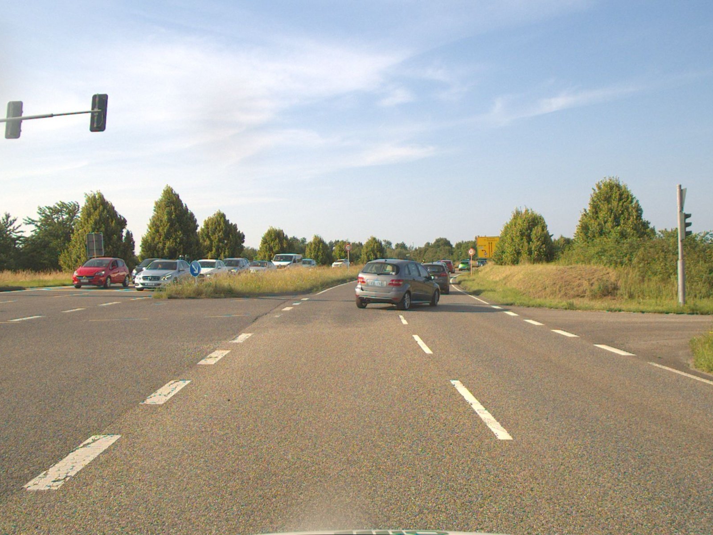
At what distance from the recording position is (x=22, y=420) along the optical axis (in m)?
6.76

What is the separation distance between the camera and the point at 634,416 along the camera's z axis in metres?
7.42

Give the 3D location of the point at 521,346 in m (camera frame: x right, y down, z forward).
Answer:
(3.08, 1.40, 13.46)

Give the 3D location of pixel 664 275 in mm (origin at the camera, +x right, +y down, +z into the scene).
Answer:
(12440, 305, 29161)

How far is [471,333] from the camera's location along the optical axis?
1592 cm

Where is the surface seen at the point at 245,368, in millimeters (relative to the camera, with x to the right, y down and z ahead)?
(-1588, 1369, 10284)

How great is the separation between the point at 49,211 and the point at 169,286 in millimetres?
56519

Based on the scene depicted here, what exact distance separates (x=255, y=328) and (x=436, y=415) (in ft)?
30.9

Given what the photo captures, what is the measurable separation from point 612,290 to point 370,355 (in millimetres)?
20804

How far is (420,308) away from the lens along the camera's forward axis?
24.1 metres

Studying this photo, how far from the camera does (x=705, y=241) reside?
31053 mm

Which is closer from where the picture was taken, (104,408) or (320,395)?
(104,408)

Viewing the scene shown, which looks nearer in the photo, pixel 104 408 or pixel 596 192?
pixel 104 408

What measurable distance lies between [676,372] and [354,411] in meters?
5.65

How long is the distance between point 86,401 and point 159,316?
11.8 meters

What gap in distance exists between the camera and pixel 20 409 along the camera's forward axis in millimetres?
7175

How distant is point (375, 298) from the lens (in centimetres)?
2277

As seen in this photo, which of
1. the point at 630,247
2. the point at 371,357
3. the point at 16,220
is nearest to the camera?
the point at 371,357

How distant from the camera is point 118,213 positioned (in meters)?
68.0

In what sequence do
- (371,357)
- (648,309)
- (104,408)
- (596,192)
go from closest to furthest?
1. (104,408)
2. (371,357)
3. (648,309)
4. (596,192)

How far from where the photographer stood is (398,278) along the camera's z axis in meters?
22.8

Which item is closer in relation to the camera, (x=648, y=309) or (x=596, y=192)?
(x=648, y=309)

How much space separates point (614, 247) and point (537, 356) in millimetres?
22908
